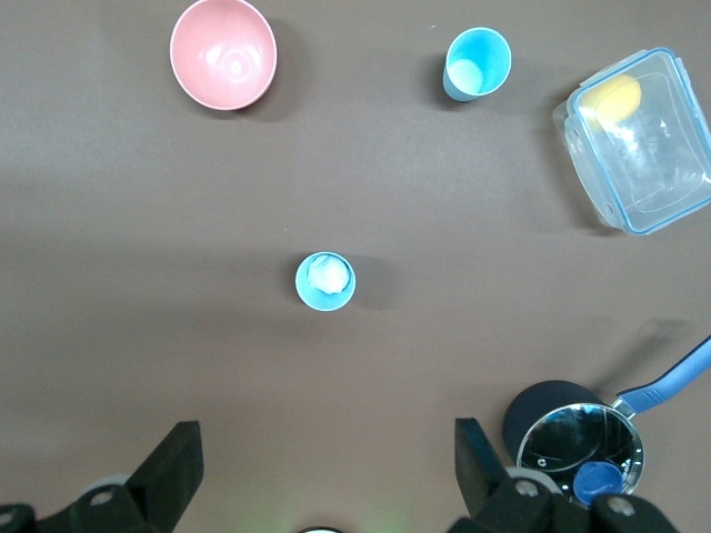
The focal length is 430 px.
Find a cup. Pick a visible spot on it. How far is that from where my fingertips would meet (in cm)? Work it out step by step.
Where the fingertips would meet: at (329, 424), depth ≈ 16.4 cm
Cup: at (478, 63), depth ≈ 56.6 cm
Ahead = object depth - fingertip depth = 56.6 - 16.4 = 40.2 cm
Right of the fingertips ≈ 17.0 cm
Down from the fingertips ≈ -33.1 cm
Straight-line distance = √(ahead² + right² + down²) = √(40.2² + 17.0² + (-33.1)²) = 54.8 cm
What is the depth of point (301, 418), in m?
0.67
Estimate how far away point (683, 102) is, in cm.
51.6
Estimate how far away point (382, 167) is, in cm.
60.1
